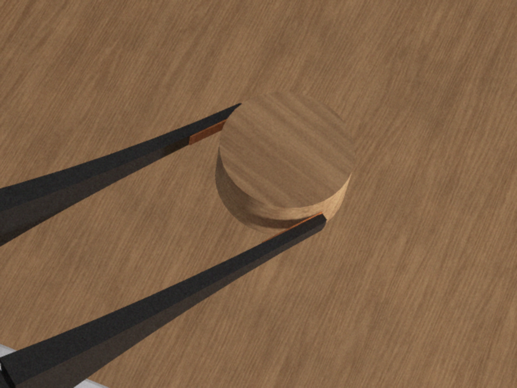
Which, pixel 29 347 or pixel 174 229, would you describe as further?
pixel 174 229

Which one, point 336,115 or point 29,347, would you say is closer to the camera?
point 29,347

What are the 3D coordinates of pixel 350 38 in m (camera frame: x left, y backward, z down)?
(-0.112, -1.748, -0.189)

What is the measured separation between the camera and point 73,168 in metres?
0.491

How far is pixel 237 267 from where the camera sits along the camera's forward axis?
48.2 cm

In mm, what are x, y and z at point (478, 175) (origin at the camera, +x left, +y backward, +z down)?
(-250, -1639, -21)

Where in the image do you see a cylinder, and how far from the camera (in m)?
(283,161), 0.497 m

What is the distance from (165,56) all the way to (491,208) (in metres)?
0.441

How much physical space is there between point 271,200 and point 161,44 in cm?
129.7

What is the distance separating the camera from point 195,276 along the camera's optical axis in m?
0.478

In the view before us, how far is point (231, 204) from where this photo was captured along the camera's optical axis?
503 millimetres

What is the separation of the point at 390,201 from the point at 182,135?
1140 mm

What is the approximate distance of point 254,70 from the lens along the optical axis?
5.697ft

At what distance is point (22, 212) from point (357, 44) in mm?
1289

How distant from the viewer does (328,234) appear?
161.8 centimetres

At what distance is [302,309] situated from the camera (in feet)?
5.165

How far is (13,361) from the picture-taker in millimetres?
444

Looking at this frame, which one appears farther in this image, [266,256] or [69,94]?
[69,94]
